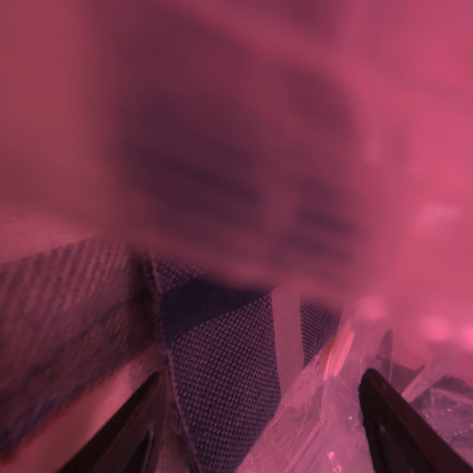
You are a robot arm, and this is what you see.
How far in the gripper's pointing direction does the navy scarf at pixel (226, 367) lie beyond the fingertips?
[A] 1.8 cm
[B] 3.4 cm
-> [A] 1.8 cm
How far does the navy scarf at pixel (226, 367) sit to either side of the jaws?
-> Left 1.8 cm
